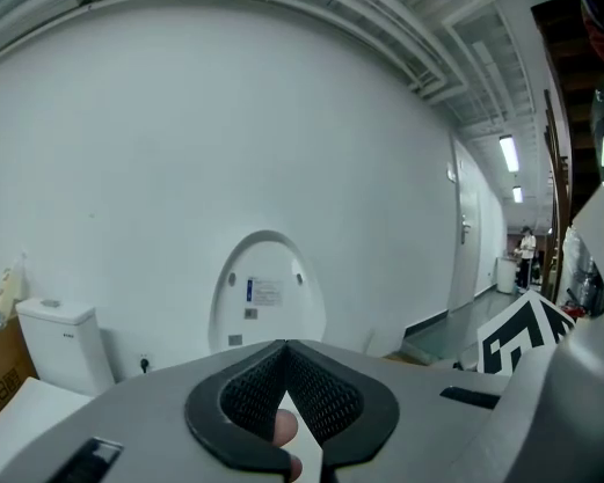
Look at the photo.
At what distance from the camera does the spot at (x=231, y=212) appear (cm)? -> 65.4 cm
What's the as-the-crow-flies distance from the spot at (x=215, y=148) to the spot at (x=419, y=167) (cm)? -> 144.8 cm
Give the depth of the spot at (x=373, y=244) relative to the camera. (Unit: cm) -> 99.7 cm
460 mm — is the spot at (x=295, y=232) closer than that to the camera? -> No
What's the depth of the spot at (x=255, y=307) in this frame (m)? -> 0.601 m
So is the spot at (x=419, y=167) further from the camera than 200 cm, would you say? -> No
